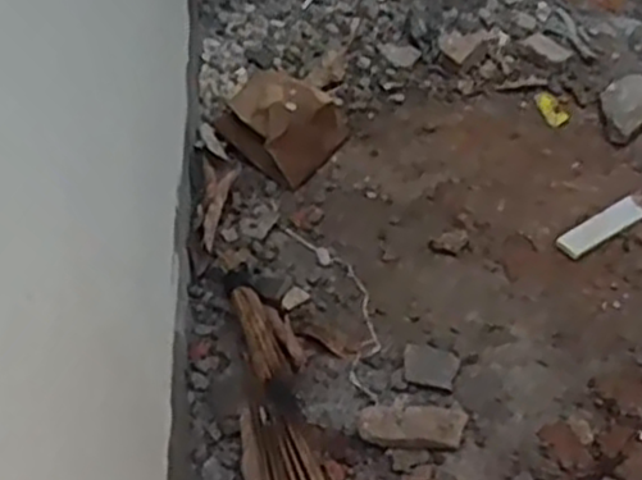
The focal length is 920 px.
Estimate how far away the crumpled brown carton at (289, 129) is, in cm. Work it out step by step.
Endpoints: (240, 87), (326, 162)
True span ≈ 15.5 cm
Apparent span = √((326 - 240)² + (162 - 87)²) = 114 px
Distance from the camera = focal length · true span / apparent span = 920 · 15.5 / 114 = 125.1 cm
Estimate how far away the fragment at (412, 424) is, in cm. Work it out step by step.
Endpoints: (356, 425), (464, 428)
True span ≈ 11.2 cm
Apparent span = √((464 - 356)² + (428 - 425)²) = 108 px
Distance from the camera = focal length · true span / apparent span = 920 · 11.2 / 108 = 95.4 cm
